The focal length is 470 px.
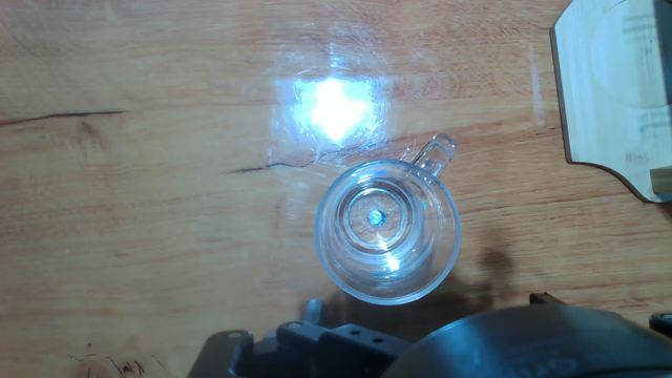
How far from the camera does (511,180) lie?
42.3 cm

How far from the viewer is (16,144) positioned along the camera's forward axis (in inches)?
16.75

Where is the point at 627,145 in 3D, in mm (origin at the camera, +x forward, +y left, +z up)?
(413, -247, 40)

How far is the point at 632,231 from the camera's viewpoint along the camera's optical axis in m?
0.42

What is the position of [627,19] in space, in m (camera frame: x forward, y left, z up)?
(0.411, -0.246, 0.148)

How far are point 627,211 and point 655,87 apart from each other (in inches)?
4.32

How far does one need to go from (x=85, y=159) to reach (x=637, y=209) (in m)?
0.49

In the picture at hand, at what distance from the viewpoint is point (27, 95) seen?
42.5cm

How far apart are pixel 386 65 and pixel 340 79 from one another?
4.3 centimetres

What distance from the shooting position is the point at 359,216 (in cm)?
42.1

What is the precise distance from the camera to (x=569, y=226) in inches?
16.69

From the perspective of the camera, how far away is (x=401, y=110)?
42.2 centimetres

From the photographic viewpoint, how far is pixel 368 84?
1.384 ft

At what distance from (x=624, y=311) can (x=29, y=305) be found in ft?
1.75

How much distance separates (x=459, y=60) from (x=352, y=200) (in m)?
0.16

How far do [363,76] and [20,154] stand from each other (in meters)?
0.32

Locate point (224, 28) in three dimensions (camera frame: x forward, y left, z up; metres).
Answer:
(0.421, 0.105, 0.144)

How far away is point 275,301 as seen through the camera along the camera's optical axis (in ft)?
1.40
